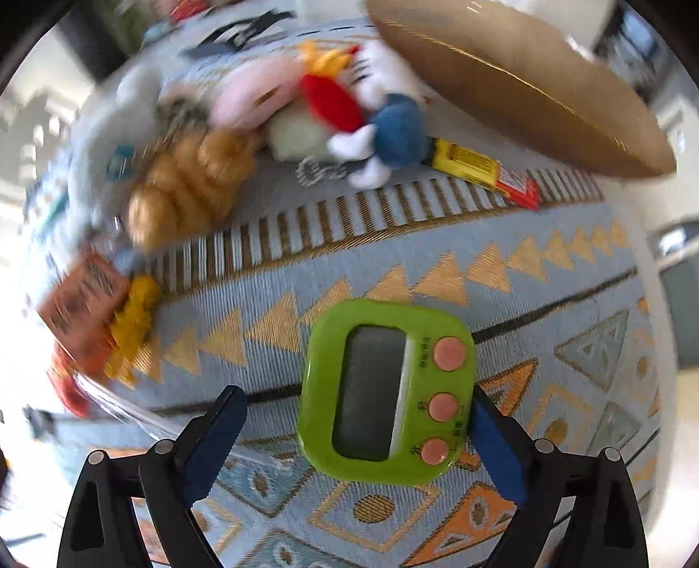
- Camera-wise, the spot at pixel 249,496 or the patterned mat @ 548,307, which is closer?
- the spot at pixel 249,496
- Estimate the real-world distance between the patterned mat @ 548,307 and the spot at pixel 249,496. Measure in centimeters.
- 17.8 centimeters
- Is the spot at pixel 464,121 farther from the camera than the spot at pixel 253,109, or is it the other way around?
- the spot at pixel 464,121
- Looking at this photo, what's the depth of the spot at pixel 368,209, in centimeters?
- 13.6 centimeters
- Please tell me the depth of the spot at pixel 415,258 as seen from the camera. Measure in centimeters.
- 12.7 centimeters
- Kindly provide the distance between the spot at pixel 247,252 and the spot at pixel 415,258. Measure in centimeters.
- 8.2 centimeters
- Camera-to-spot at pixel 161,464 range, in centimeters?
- 5.2 centimeters
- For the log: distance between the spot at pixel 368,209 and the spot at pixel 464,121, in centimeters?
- 10.5 centimeters
